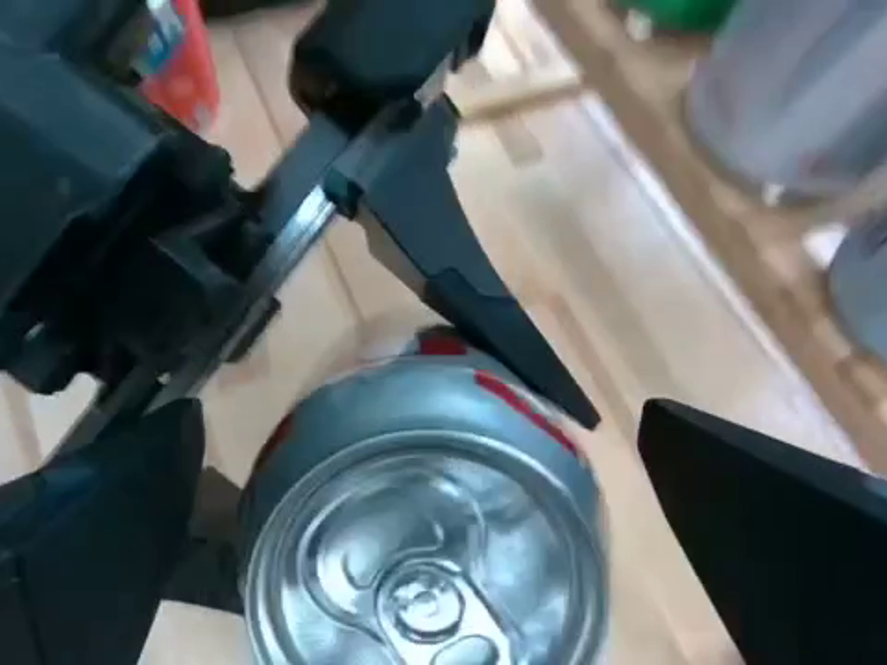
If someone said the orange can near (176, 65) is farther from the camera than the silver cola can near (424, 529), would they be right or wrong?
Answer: Right
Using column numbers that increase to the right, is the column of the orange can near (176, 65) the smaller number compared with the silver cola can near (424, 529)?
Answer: Yes
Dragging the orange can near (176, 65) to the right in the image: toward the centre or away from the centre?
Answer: Toward the centre
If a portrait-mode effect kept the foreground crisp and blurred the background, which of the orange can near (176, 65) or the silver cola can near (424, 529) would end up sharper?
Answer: The silver cola can
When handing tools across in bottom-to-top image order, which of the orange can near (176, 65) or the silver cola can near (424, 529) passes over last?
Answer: The orange can
